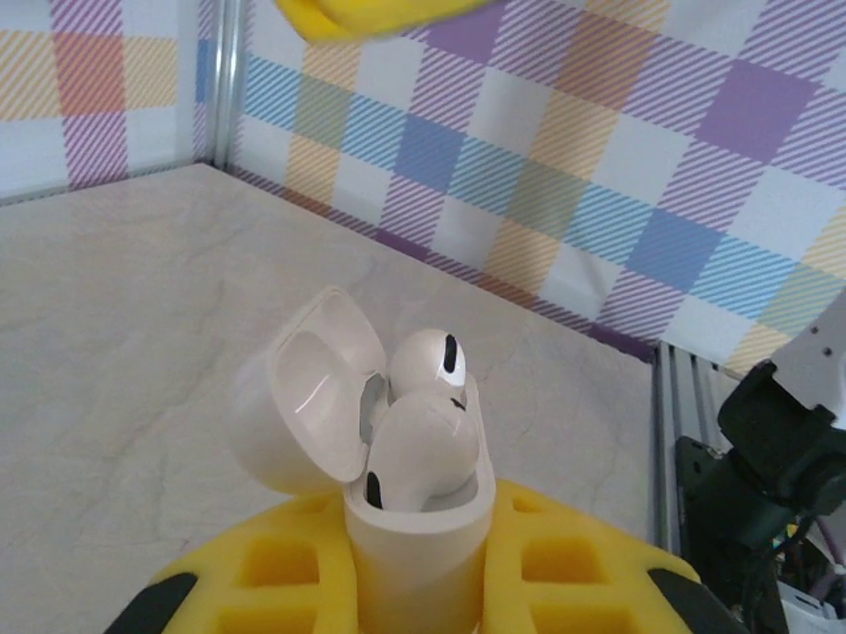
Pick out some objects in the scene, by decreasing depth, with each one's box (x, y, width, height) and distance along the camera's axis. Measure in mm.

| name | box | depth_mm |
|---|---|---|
| white earbud | [389, 329, 78, 71] | 80 |
| white earbud | [365, 391, 115, 121] | 69 |

